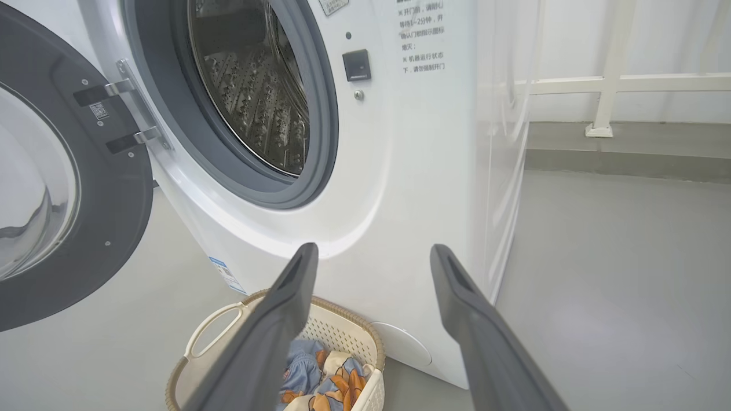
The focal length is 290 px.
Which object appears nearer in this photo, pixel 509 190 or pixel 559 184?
pixel 509 190

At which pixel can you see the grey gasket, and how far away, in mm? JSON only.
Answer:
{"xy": [322, 142], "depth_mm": 299}

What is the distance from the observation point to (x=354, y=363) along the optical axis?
0.437 m

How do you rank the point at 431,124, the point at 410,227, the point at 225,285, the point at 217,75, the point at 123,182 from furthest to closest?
the point at 225,285 > the point at 217,75 > the point at 123,182 > the point at 410,227 > the point at 431,124

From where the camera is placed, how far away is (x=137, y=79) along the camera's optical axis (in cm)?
42.4

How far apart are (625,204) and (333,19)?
0.866 metres

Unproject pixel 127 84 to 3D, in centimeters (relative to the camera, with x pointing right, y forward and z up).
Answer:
(-35.3, 42.4, 18.0)

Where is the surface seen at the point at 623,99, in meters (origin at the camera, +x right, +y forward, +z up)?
(0.873, 0.961, 0.359)

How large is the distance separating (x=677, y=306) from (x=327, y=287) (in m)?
0.616

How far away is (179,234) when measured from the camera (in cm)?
107.1

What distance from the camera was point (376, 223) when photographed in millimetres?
300

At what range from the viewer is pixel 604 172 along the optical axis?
0.851 meters

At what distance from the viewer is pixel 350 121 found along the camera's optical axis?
27.2cm

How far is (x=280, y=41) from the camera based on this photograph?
691 mm

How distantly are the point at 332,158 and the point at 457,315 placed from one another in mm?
256

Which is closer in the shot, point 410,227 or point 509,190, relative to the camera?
point 410,227

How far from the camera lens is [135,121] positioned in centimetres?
44.1

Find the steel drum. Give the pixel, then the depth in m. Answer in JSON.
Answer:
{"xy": [255, 85], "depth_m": 0.665}

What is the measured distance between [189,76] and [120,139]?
0.142m
